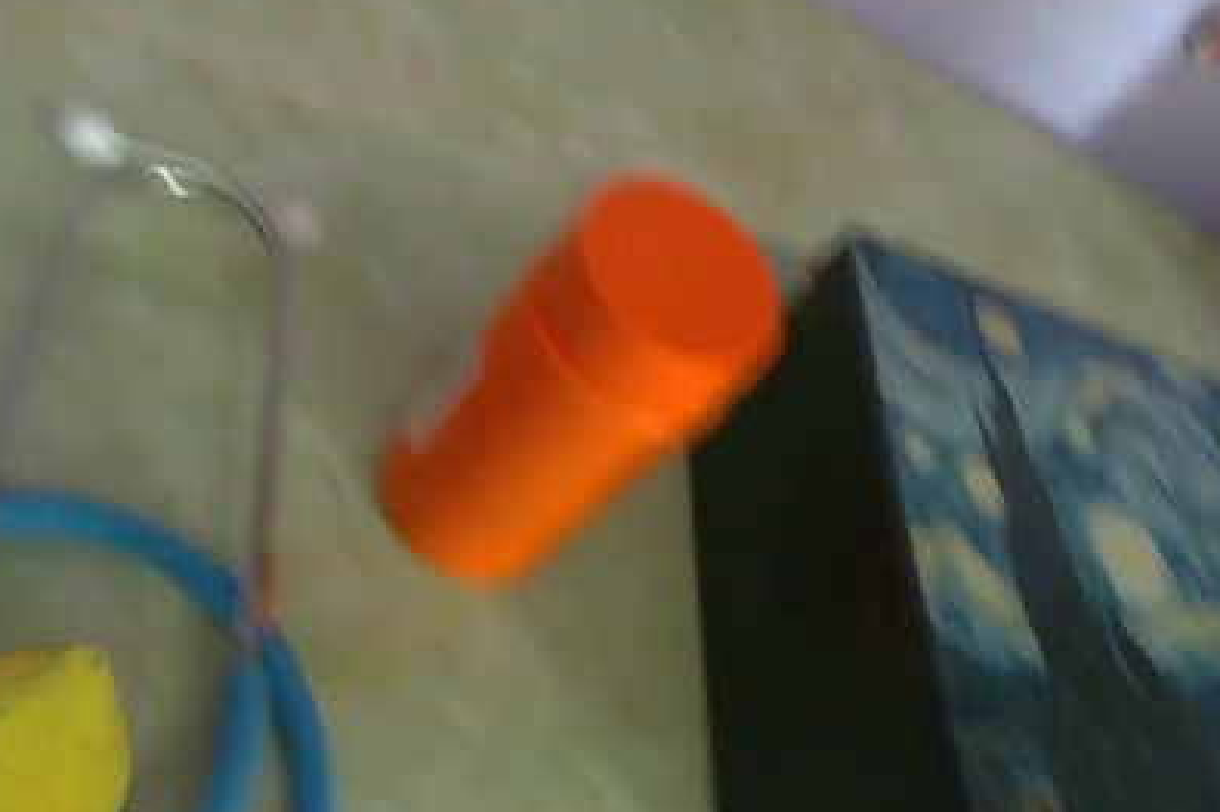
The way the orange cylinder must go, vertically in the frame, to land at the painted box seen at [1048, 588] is down.
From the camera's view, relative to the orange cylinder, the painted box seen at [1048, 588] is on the right.
